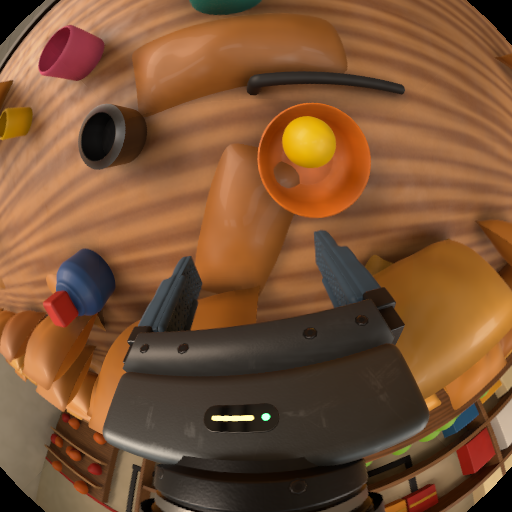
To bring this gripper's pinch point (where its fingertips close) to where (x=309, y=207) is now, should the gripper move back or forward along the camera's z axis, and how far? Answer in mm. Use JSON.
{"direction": "forward", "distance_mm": 59}

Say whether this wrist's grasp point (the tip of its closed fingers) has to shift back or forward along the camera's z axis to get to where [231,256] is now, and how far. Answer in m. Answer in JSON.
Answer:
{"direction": "forward", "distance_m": 0.099}

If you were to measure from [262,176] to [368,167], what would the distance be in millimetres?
114

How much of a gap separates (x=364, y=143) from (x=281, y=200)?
0.11 meters

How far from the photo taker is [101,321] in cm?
37.2

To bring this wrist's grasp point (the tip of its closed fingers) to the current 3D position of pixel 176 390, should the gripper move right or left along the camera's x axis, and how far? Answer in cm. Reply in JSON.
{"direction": "left", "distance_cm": 2.2}

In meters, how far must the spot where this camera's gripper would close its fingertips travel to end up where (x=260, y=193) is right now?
0.10

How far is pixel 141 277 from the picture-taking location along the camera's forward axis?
0.30 m

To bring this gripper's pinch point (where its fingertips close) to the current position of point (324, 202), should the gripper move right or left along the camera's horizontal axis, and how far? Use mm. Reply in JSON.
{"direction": "right", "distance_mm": 80}

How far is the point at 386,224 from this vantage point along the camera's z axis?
0.841 ft

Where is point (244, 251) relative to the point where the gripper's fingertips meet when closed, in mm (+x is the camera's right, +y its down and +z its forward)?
(-13, -8, 93)

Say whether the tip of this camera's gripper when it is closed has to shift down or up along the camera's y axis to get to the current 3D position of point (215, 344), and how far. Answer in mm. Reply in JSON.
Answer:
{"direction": "down", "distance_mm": 27}

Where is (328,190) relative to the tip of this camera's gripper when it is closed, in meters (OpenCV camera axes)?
(0.088, -0.081, 0.067)

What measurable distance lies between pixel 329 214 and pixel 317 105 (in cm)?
11.4

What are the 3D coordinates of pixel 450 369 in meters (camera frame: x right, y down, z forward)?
(0.217, 0.127, 0.119)

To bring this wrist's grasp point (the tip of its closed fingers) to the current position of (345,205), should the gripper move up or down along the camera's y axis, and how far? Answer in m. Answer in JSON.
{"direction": "up", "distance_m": 0.057}

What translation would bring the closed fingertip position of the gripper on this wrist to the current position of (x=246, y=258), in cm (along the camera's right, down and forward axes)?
(-1.1, 0.1, 10.0)

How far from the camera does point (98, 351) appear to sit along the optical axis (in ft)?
1.49

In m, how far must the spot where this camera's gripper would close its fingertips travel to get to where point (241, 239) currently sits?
0.09

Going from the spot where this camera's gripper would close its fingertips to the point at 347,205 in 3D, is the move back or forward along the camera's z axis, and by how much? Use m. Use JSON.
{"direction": "forward", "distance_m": 0.041}
